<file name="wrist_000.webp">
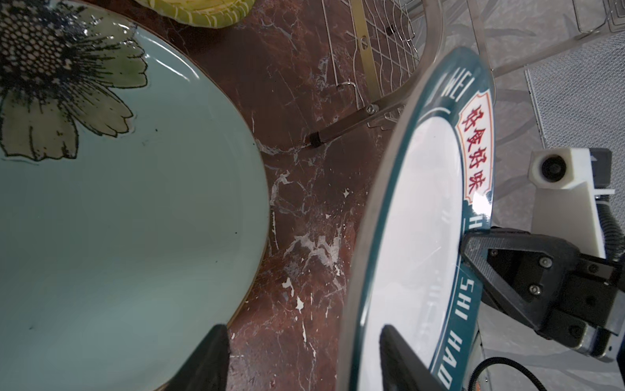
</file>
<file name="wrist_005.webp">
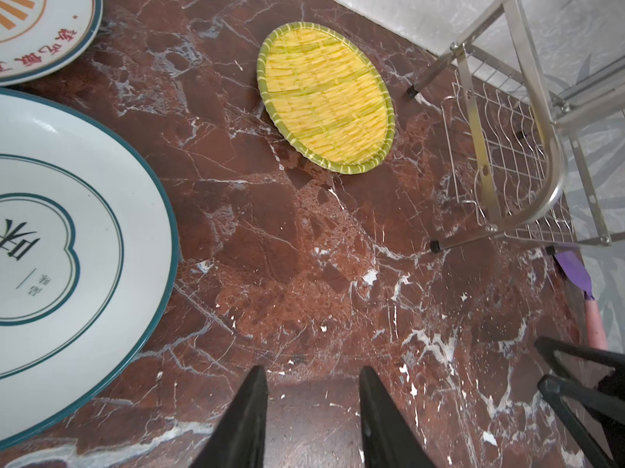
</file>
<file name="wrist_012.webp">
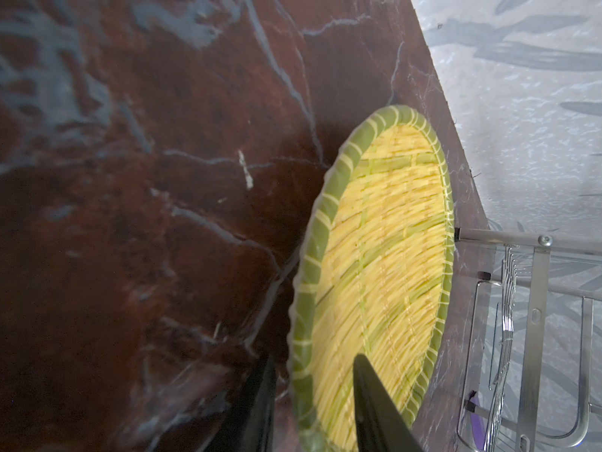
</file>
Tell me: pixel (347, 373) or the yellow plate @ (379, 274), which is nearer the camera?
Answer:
pixel (347, 373)
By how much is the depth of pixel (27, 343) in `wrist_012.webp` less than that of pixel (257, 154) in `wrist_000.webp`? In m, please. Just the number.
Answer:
0.155
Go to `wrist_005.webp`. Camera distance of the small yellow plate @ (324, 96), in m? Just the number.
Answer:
0.315
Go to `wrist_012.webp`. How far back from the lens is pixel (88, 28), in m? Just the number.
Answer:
0.058
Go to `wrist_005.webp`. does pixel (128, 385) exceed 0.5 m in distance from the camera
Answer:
nope
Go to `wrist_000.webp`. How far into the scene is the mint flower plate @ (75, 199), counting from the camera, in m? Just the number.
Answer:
0.137
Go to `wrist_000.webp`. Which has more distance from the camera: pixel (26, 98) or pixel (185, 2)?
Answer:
pixel (185, 2)
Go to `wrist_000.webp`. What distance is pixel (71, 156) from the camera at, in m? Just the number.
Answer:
0.138
